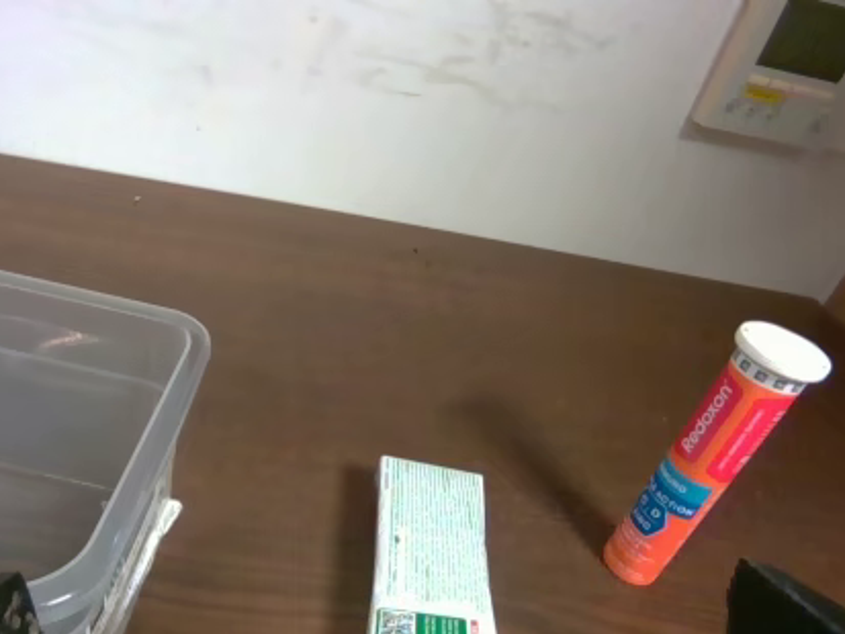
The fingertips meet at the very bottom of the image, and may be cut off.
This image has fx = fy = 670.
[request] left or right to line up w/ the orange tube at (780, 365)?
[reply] Right
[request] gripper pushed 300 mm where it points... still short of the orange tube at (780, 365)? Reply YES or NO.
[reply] NO
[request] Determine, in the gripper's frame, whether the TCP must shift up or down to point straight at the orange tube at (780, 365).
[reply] Down
